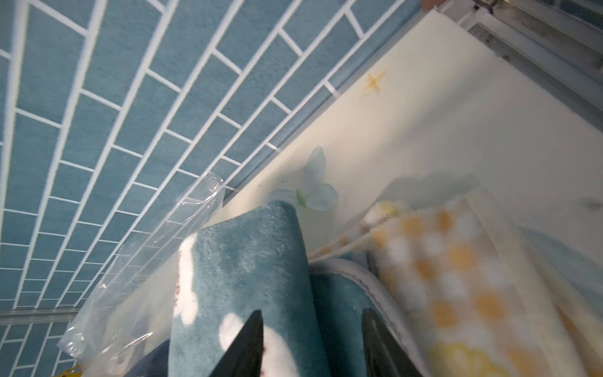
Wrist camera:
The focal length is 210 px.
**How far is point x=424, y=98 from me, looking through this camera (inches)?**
7.8 in

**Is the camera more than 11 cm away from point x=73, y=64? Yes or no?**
Yes

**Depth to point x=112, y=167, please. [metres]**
0.322 m

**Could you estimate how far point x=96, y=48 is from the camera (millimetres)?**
212 mm

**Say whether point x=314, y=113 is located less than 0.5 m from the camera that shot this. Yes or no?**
Yes

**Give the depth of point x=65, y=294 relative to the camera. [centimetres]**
62.3 cm

